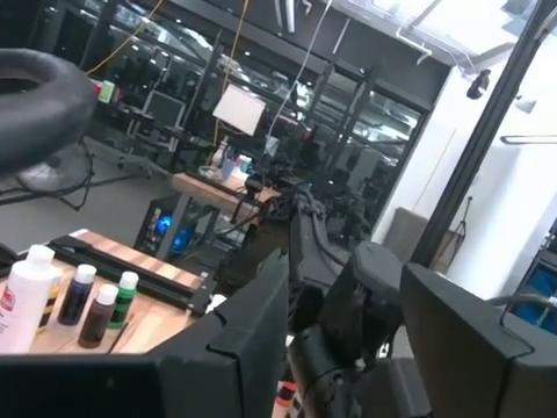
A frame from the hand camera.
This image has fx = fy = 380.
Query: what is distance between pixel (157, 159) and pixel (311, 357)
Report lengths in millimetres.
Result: around 4960 millimetres
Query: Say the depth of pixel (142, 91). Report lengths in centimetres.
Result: around 488.5 centimetres
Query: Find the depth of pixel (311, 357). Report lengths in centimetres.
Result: around 28.4 centimetres
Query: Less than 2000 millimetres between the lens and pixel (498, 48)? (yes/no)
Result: no
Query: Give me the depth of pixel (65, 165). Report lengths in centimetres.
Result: around 330.7 centimetres
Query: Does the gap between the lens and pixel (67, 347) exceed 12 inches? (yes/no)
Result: yes
